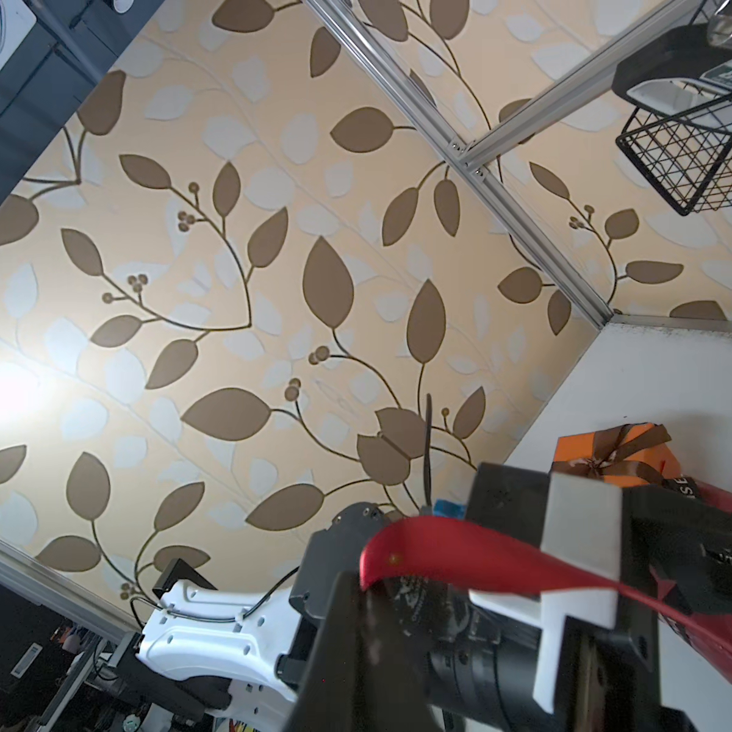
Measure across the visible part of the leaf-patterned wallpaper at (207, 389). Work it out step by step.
True span ≈ 103.1 cm
Edge pixels: (64, 571), (412, 129)
Span in the image = sqrt((412 - 64)^2 + (571 - 129)^2) = 563 px
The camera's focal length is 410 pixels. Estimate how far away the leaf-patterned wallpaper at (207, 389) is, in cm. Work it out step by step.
Depth = focal length * true span / span in the image = 410 * 103.1 / 563 = 75.1 cm
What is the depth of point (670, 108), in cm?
27.1
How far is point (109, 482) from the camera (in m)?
0.774
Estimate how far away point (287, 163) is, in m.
0.747
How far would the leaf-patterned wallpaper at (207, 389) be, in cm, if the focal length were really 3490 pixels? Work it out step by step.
Depth = focal length * true span / span in the image = 3490 * 103.1 / 563 = 639.1 cm
